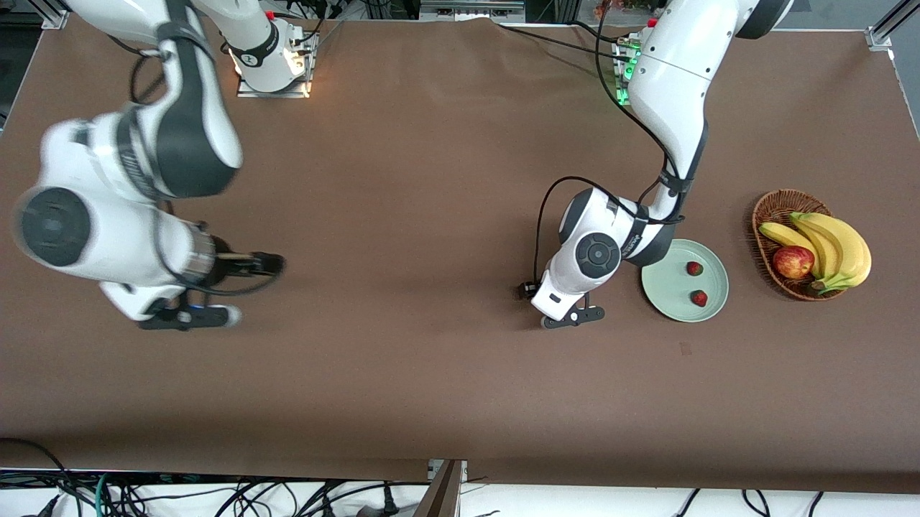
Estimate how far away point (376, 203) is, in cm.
115.7
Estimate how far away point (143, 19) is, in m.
0.50
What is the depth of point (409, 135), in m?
1.22
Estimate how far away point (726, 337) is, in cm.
104.8
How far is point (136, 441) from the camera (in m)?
0.98
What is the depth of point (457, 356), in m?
1.04
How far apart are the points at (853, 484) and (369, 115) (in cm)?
136.8
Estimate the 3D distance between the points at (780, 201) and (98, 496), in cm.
164.2
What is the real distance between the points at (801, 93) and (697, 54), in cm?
88.5
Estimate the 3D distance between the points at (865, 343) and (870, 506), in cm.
33.5
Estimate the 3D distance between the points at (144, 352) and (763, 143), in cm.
157.8
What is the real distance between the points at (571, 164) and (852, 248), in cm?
62.2
